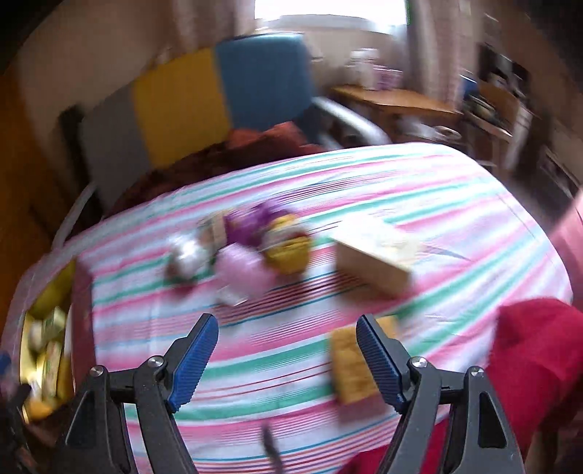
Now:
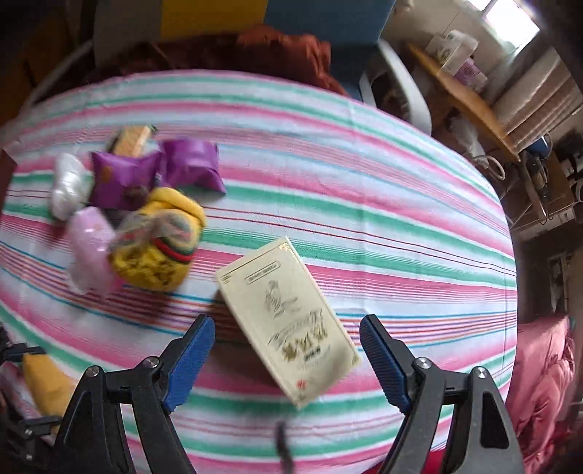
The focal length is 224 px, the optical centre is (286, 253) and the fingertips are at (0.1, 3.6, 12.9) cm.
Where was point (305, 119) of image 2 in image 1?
[317, 173]
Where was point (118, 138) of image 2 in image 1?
[210, 220]
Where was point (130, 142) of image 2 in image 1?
[223, 219]
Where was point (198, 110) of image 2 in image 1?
[251, 193]
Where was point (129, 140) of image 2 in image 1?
[221, 218]
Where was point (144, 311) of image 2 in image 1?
[288, 299]
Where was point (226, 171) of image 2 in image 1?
[296, 214]
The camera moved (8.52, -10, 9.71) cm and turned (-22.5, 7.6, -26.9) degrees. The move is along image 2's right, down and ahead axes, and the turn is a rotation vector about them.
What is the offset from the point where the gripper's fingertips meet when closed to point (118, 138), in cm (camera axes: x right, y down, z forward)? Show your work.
In image 1: (210, 220)
Lens distortion: too large to triangulate
Depth by eye ~ 16.1 cm
Right of the camera ~ -17.6 cm
Down from the camera ~ -12.1 cm
Offset = (right, down, depth) - fingertips = (-17.6, -12.1, 16.1) - (0.1, 3.6, 12.9) = (-17.7, -15.7, 3.2) cm
Between the fingers? no
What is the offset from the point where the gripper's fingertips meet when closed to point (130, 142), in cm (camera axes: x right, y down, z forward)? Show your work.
In image 1: (223, 219)
Lens distortion: too large to triangulate
Depth by eye ~ 16.4 cm
Right of the camera ~ -15.7 cm
Down from the camera ~ -11.2 cm
Offset = (right, down, depth) - fingertips = (-15.7, -11.2, 16.4) - (0.1, 3.6, 12.9) = (-15.8, -14.8, 3.5) cm
Between the fingers? no
